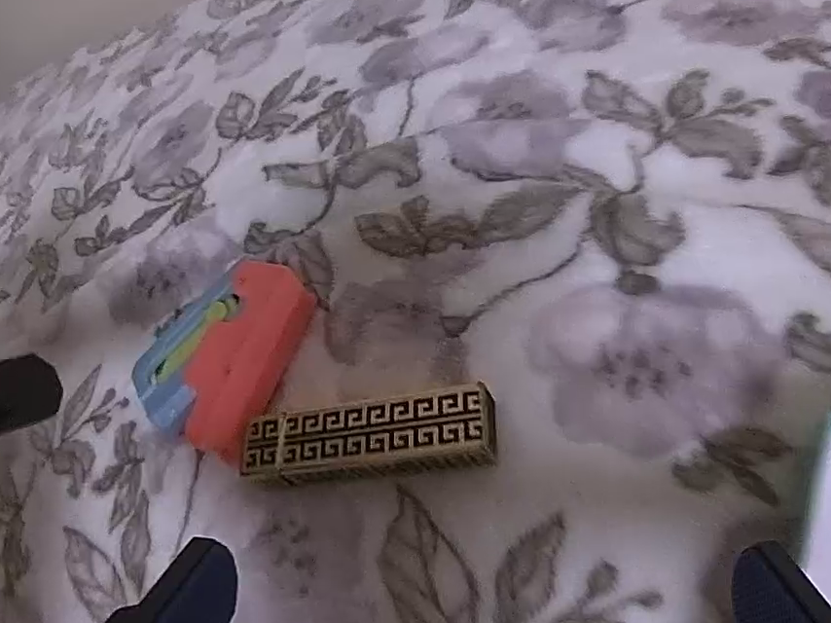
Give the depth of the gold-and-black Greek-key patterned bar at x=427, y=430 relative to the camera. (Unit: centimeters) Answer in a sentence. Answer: From where the picture was taken, the gold-and-black Greek-key patterned bar at x=427, y=430 is about 16.5 cm away.
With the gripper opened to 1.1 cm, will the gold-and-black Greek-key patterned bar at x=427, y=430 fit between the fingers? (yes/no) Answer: No.
